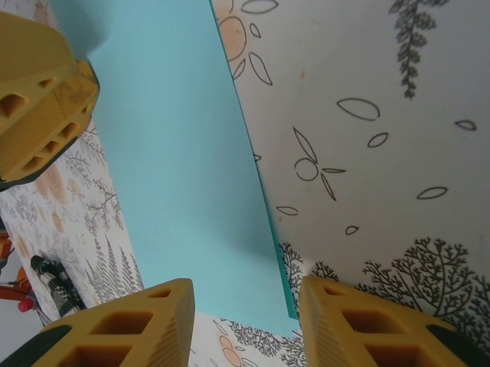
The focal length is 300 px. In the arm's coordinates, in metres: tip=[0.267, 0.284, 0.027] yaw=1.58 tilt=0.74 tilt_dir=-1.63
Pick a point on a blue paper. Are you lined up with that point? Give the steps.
Blue paper: at (169, 118)
Spot straight below the gripper: (272, 272)
Gap right in the image: about -0.049 m
Gap up in the image: about 0.045 m
Image right, in the arm's axes = (cos(yaw), sin(yaw)) = (cos(1.58), sin(1.58)) = (-0.009, 1.000)
Image up, in the arm's axes = (-sin(yaw), cos(yaw)) = (-1.000, -0.009)
Move = gap right * image right + gap up * image up = -0.049 * (-0.009, 1.000) + 0.045 * (-1.000, -0.009) = (-0.045, -0.049) m
Goal = tip + move = (0.267, 0.284) + (-0.045, -0.049) = (0.222, 0.235) m
Length of the move = sqrt((-0.045)^2 + (-0.049)^2) = 0.067 m
Lined up (within 0.02 m)? 0.067 >= 0.02, so no
